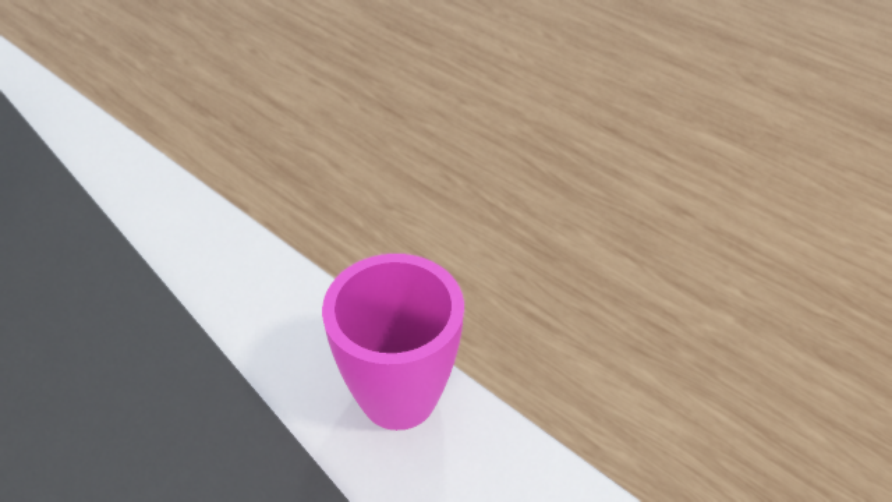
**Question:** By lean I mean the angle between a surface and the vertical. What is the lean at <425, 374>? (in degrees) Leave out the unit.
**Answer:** 5

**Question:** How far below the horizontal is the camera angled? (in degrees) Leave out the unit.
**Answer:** 47

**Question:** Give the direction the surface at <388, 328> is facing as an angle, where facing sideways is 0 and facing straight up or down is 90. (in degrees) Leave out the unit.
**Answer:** 11

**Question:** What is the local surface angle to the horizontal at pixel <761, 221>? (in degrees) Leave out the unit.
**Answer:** 0

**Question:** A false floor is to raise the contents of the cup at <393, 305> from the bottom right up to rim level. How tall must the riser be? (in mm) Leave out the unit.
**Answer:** 56

